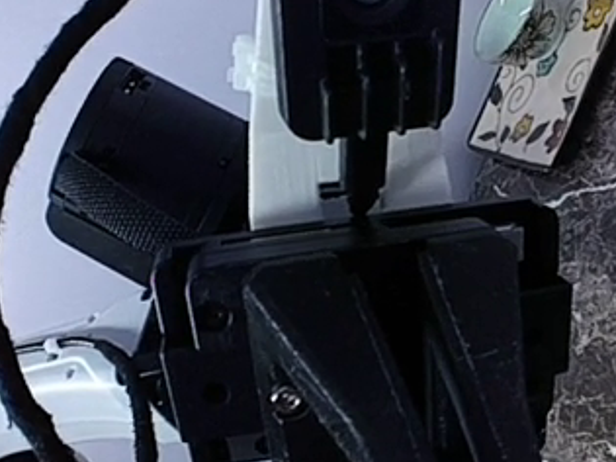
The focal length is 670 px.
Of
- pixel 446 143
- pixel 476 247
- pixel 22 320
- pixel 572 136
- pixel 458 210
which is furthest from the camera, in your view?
pixel 446 143

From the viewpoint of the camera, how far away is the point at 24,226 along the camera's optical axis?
704 mm

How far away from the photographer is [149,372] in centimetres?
27.6

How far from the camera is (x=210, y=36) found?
2.408ft

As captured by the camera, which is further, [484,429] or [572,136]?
[572,136]

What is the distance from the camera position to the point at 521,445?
9.9 centimetres

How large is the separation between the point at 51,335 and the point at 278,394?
22.6 cm

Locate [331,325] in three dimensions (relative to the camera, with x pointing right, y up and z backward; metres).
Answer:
(0.004, -0.017, -0.121)

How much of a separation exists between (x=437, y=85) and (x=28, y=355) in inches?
10.88

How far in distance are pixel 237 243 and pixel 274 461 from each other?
0.05 meters

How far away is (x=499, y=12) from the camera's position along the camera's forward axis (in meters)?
0.70

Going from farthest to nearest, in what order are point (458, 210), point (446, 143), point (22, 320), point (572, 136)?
point (446, 143)
point (22, 320)
point (572, 136)
point (458, 210)

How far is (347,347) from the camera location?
0.383 feet

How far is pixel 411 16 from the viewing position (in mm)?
119

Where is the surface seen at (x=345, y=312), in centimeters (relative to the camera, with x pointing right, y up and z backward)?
(0.7, -1.5, -12.3)

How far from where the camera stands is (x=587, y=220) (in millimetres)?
511

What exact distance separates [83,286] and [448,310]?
662mm

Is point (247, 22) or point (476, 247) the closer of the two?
point (476, 247)

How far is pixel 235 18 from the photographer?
29.07 inches

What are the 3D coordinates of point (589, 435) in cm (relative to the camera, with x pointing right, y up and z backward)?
(18.9, -14.0, -41.2)

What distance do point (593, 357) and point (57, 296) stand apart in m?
0.56

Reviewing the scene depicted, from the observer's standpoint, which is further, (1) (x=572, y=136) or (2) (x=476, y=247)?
(1) (x=572, y=136)

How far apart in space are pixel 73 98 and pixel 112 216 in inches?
21.48
